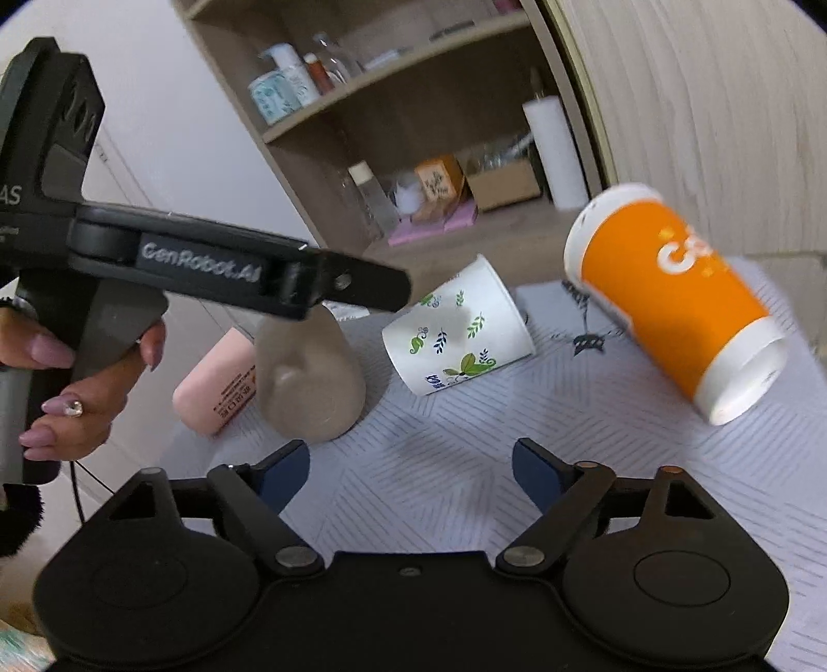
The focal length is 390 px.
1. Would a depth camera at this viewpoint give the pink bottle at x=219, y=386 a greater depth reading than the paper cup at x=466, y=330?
yes
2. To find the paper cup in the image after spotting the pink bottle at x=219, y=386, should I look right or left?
right
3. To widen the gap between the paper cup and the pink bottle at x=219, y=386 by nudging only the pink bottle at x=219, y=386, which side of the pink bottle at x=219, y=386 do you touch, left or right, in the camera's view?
right
